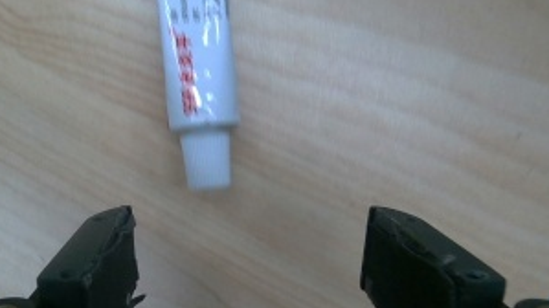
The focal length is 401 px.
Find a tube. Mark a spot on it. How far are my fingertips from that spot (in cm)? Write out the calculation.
Where the fingertips would meet: at (249, 235), depth ≈ 11.2 cm
Tube: at (201, 83), depth ≈ 11.0 cm
Forward = object depth - fingertip depth = 11.0 - 11.2 = -0.2 cm
Right of the fingertips ≈ -1.3 cm
Down from the fingertips ≈ -4.2 cm
Straight-line distance = sqrt(forward^2 + right^2 + down^2) = sqrt((-0.2)^2 + (-1.3)^2 + (-4.2)^2) = 4.4 cm
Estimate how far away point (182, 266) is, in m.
0.139
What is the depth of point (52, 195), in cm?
13.4
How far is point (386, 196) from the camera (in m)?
0.136
